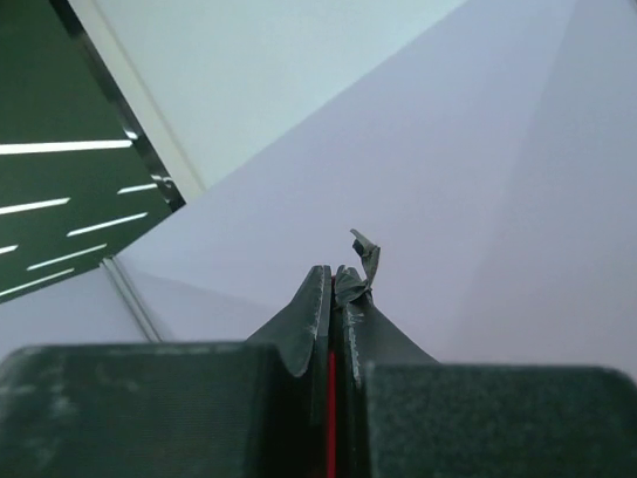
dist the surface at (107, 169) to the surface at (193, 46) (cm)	70.7
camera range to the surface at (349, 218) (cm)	90.5
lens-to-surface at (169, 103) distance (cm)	125.8
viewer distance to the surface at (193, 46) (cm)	118.3
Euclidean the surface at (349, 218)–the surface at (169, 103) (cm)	67.3
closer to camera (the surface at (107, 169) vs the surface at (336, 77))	surface at (336, 77)
